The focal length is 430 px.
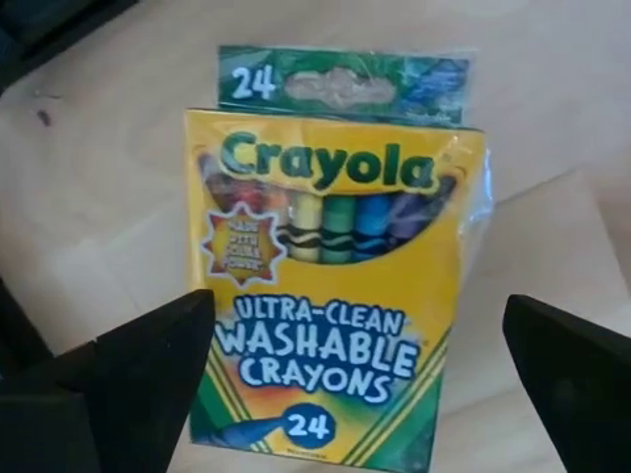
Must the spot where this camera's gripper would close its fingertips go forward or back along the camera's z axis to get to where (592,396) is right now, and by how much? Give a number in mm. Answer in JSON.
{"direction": "back", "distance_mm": 35}

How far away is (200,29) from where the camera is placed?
0.405ft

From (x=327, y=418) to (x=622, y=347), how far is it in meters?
0.075

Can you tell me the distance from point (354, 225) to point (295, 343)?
1.40 inches

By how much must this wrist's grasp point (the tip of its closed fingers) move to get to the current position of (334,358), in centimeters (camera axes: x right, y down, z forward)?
(-0.7, 1.2, 0.3)

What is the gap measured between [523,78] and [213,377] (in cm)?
12.1

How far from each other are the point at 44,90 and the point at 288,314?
104 mm

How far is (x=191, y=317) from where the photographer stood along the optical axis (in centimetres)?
8.9

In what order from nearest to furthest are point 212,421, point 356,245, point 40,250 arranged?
point 356,245 → point 212,421 → point 40,250

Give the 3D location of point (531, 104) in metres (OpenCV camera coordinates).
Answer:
(0.061, -0.037, 0.119)

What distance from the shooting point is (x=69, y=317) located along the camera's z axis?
0.153m

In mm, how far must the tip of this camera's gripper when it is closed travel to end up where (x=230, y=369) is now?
40

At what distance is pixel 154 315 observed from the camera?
88 mm

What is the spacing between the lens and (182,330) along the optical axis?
3.35 inches

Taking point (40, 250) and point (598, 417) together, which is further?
point (40, 250)

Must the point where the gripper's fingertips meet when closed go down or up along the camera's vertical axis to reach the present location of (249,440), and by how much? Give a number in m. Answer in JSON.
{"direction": "down", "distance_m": 0.040}

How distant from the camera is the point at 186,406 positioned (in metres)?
0.088

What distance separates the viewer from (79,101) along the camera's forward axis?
13.3 cm

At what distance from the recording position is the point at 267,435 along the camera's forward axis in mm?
123

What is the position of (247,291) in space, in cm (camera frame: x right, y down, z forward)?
(-1.7, 1.4, 11.0)

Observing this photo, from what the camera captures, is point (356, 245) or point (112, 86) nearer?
point (356, 245)

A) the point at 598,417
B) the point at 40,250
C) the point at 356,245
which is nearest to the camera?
the point at 598,417

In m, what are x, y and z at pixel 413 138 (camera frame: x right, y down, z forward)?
(0.023, -0.023, 0.098)

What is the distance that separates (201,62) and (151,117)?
0.023m

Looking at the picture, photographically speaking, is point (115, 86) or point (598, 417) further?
point (115, 86)

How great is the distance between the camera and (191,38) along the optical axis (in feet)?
0.408

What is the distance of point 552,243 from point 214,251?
0.100 m
